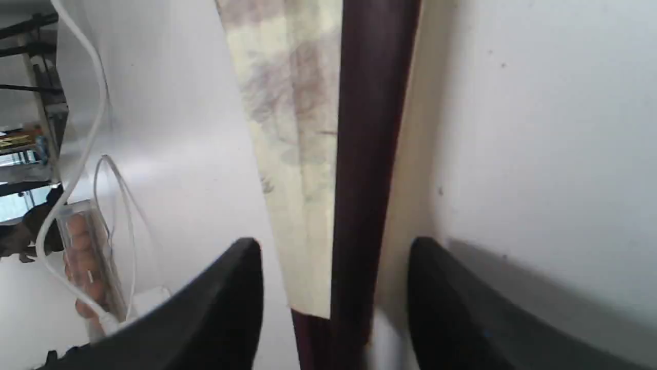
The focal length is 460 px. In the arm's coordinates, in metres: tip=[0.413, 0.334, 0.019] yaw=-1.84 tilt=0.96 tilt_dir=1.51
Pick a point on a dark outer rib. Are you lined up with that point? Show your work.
Dark outer rib: at (369, 128)
Spot straight below the gripper: (374, 253)
Error right in the image ≈ -0.004 m
Error up in the image ≈ 0.037 m
Image right, in the arm's axes = (cos(yaw), sin(yaw)) = (cos(-1.84), sin(-1.84)) = (-0.266, -0.964)
Image up, in the arm's axes = (-sin(yaw), cos(yaw)) = (0.964, -0.266)
Move = error right · image right + error up · image up = -0.004 · (-0.266, -0.964) + 0.037 · (0.964, -0.266) = (0.037, -0.006) m
Target = tip + move = (0.413, 0.334) + (0.037, -0.006) = (0.450, 0.328) m
Distance to move = √(0.037² + (-0.006)²) = 0.037 m
Lined up (within 0.02 m)? 0.037 ≥ 0.02, so no
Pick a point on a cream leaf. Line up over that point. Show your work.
Cream leaf: at (292, 128)
Spot straight below the gripper: (374, 253)
Error right in the image ≈ -0.032 m
Error up in the image ≈ 0.027 m
Image right, in the arm's axes = (cos(yaw), sin(yaw)) = (cos(-1.84), sin(-1.84)) = (-0.266, -0.964)
Image up, in the arm's axes = (-sin(yaw), cos(yaw)) = (0.964, -0.266)
Move = error right · image right + error up · image up = -0.032 · (-0.266, -0.964) + 0.027 · (0.964, -0.266) = (0.035, 0.024) m
Target = tip + move = (0.413, 0.334) + (0.035, 0.024) = (0.448, 0.358) m
Distance to move = √(0.035² + 0.024²) = 0.042 m
Already lined up (within 0.02 m)? 0.042 ≥ 0.02, so no
